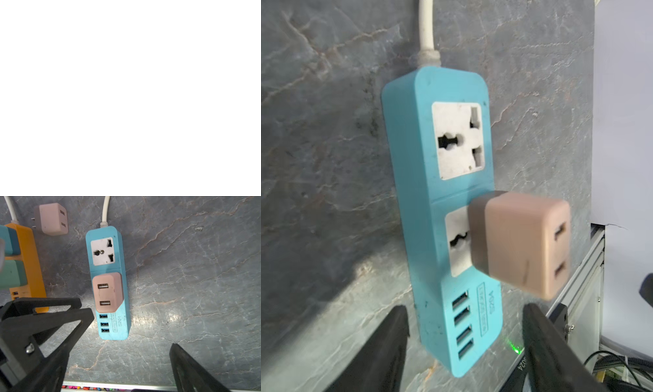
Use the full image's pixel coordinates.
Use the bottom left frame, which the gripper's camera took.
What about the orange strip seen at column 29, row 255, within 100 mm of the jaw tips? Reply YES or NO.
NO
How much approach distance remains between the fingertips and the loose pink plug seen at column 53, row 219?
14.8 cm
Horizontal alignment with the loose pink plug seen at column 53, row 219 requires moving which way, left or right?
Left
